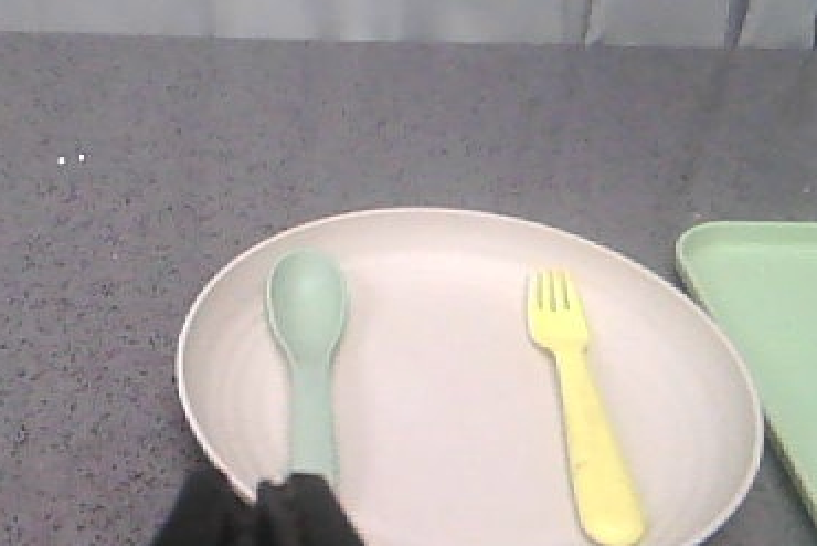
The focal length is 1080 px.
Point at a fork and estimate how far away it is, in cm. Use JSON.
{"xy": [606, 496], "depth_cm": 39.4}
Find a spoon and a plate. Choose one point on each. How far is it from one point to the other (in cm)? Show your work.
Spoon: pixel (305, 295), depth ≈ 47.5 cm
Plate: pixel (453, 471), depth ≈ 41.8 cm
Difference in the image plane ≈ 8.8 cm
Depth difference = 47.5 - 41.8 = 5.7 cm
Total distance = sqrt(difference in the image plane^2 + depth difference^2) = sqrt(8.8^2 + 5.7^2) = 10.5 cm
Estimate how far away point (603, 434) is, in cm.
41.8
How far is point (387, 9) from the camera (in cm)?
74.3
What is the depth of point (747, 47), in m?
0.752
